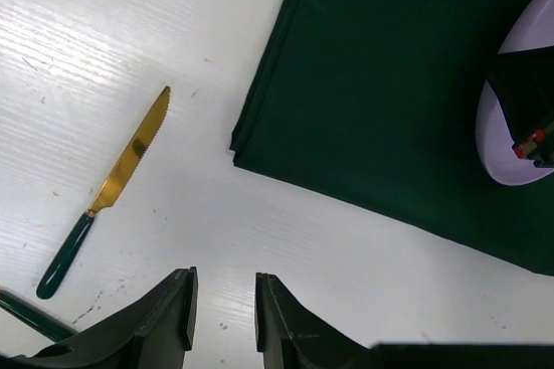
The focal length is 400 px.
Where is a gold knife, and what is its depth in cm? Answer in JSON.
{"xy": [133, 154], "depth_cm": 30.5}
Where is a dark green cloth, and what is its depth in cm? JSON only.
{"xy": [358, 116], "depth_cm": 32.5}
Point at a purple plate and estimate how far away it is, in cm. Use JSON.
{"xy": [537, 28], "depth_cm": 30.0}
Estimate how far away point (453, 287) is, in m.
0.434
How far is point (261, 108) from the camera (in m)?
0.300
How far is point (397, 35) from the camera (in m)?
0.315
